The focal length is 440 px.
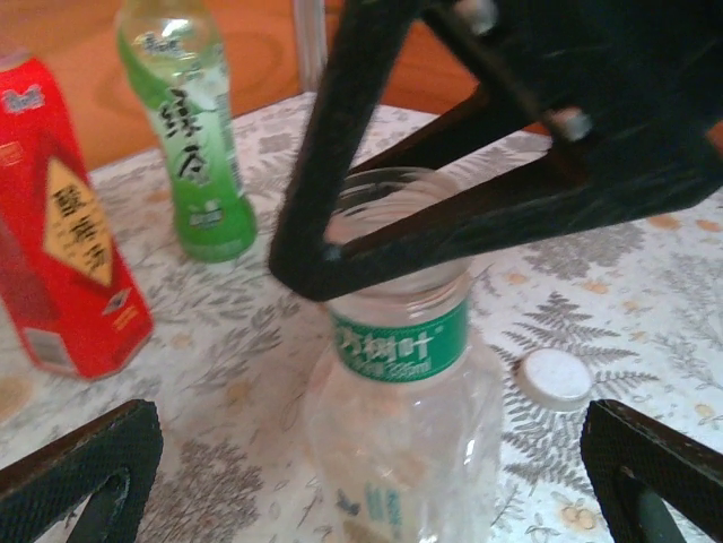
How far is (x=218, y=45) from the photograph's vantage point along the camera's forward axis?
29.2cm

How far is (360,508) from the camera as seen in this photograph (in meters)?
0.139

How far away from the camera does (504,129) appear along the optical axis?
122 mm

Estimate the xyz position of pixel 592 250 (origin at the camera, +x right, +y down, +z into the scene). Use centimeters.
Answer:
(19.5, -1.7, 37.1)

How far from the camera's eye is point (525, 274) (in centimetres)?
34.6

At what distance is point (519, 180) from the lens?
83 millimetres

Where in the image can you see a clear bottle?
(401, 373)

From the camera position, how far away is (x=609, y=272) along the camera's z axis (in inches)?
13.62

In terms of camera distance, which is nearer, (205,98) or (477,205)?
(477,205)

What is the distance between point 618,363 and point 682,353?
0.045 metres

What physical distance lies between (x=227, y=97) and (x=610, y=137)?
302mm

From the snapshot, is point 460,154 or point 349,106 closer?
point 349,106

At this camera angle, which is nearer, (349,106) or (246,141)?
(349,106)

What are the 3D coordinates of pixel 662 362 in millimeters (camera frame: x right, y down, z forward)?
(187, 57, 271)

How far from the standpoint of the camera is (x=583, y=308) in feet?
1.026

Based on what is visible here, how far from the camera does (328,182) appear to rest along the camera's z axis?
7.9 centimetres

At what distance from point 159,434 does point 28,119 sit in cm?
16.9

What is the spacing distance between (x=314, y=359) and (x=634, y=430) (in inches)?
8.61
